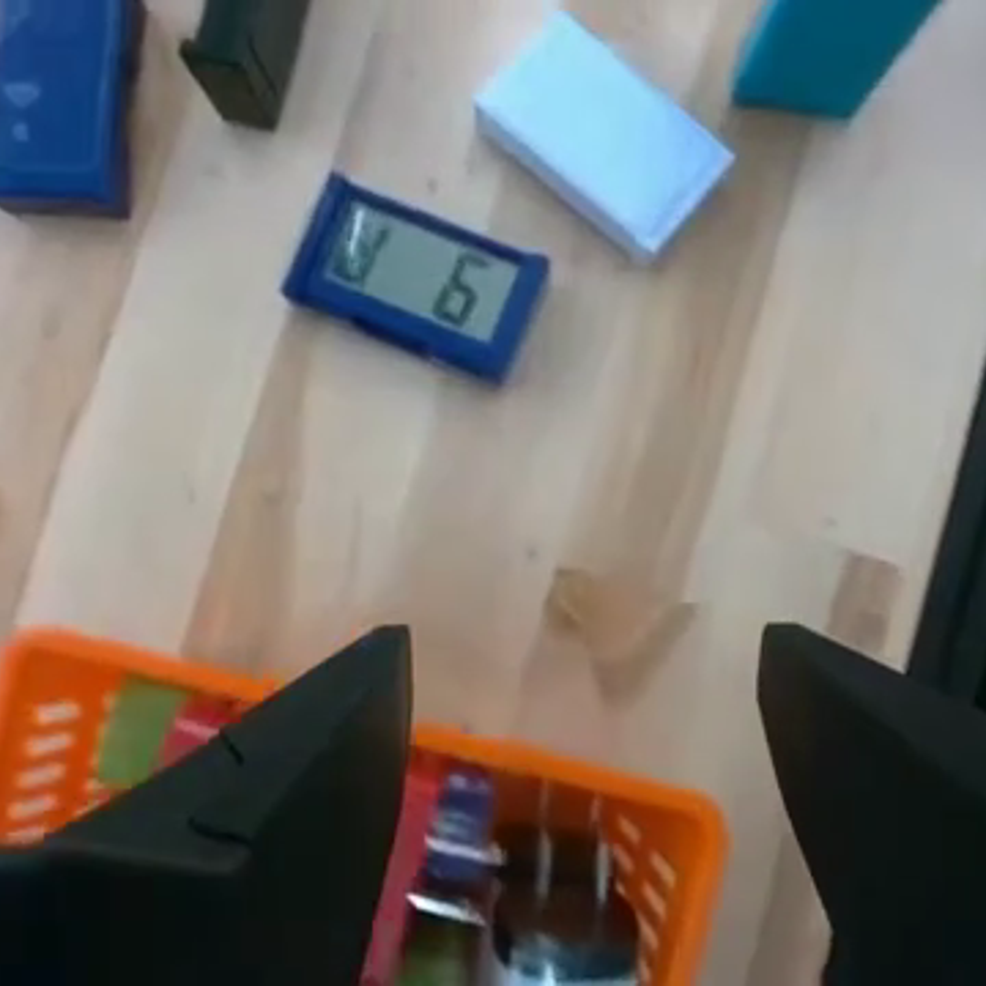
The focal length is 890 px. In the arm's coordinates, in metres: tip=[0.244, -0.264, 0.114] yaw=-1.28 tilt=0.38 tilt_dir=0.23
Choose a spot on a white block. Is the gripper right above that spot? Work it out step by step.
White block: at (592, 127)
Where the gripper would land: (541, 592)
Offset right in the image ≈ 0.013 m
Offset up in the image ≈ 0.117 m
Image right, in the arm's axes = (cos(yaw), sin(yaw)) = (cos(-1.28), sin(-1.28)) = (0.287, -0.958)
Image up, in the arm's axes = (-sin(yaw), cos(yaw)) = (0.958, 0.287)
Move = offset right × image right + offset up × image up = 0.013 × (0.287, -0.958) + 0.117 × (0.958, 0.287) = (0.116, 0.021) m
Goal = tip + move = (0.244, -0.264) + (0.116, 0.021) = (0.360, -0.243) m
Length of the move = √(0.116² + 0.021²) = 0.118 m
Lined up (within 0.02 m)? 0.118 ≥ 0.02, so no
